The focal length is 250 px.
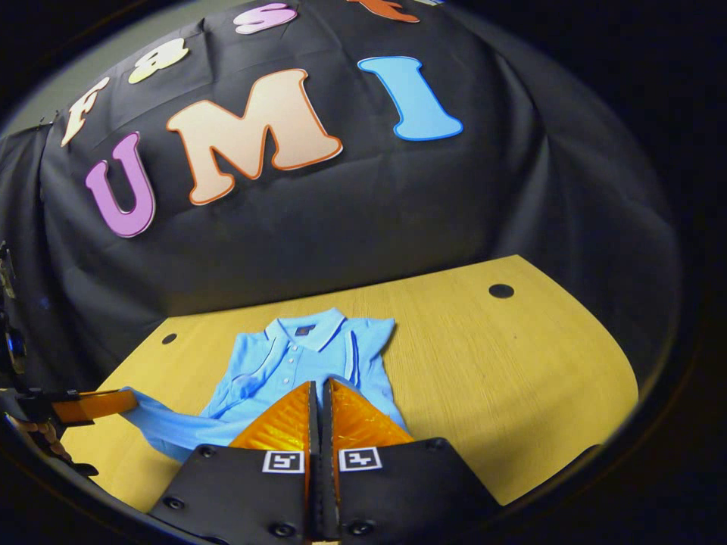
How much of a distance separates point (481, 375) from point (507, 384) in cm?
4.4

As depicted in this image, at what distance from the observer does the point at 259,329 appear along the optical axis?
0.48 m

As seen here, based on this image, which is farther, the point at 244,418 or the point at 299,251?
the point at 299,251

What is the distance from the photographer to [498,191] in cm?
51.6

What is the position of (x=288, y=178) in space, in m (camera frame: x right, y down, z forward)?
(-0.145, -0.219, 0.440)

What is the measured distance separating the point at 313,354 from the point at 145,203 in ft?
1.75

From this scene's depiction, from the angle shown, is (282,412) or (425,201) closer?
(282,412)

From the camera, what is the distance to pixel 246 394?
295 mm

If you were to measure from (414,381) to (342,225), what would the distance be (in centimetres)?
36.6

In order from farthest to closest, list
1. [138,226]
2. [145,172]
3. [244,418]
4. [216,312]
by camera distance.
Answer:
[216,312]
[138,226]
[145,172]
[244,418]

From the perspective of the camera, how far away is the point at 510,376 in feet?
0.86

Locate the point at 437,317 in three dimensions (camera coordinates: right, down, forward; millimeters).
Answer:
(138, 92, 426)

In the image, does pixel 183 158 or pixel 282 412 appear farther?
pixel 183 158

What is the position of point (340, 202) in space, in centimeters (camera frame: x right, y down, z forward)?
(-4.4, -16.4, 48.0)

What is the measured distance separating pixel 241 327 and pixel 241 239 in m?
0.23

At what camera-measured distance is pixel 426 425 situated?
0.23 metres

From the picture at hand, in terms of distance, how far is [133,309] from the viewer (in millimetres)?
456

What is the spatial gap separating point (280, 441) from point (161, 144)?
63.4cm

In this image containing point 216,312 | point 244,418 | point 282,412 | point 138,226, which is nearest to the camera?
point 282,412

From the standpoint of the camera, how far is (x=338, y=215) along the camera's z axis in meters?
0.49

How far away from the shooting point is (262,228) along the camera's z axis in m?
0.48

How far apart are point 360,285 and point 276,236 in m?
0.24

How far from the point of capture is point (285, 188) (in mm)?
449
